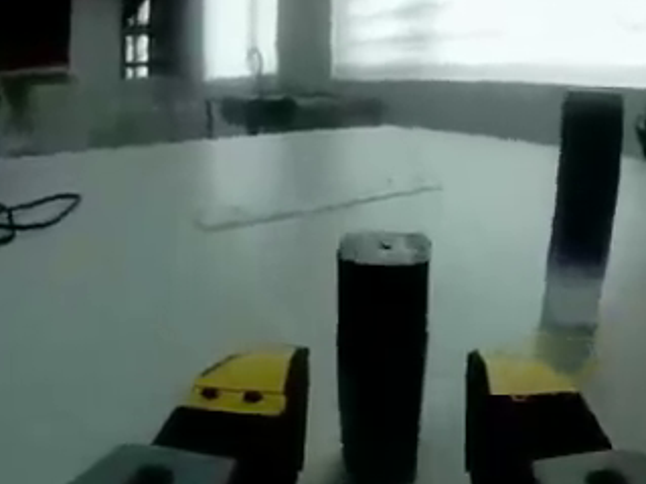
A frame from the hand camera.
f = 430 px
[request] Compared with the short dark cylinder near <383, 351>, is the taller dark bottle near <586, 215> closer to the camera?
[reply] No
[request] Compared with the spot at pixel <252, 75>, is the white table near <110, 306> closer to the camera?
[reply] Yes
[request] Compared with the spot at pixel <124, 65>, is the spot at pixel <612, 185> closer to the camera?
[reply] Yes
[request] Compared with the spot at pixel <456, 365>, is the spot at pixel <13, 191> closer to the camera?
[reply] No
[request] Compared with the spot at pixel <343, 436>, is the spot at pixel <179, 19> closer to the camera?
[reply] No
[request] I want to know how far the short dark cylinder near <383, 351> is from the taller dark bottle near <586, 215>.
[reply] 13.3 centimetres
